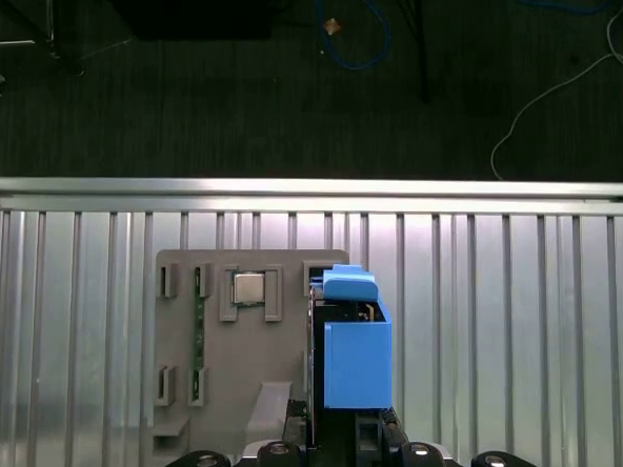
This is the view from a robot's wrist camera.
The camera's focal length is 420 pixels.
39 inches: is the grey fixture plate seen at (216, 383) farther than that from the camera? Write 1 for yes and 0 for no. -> 0
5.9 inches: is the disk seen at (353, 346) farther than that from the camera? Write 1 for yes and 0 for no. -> 0
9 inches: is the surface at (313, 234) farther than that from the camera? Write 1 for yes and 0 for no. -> 1
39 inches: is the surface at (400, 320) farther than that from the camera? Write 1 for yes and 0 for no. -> 0
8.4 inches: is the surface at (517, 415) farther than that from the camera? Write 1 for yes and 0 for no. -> 1
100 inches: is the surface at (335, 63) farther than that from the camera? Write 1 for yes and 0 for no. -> 0
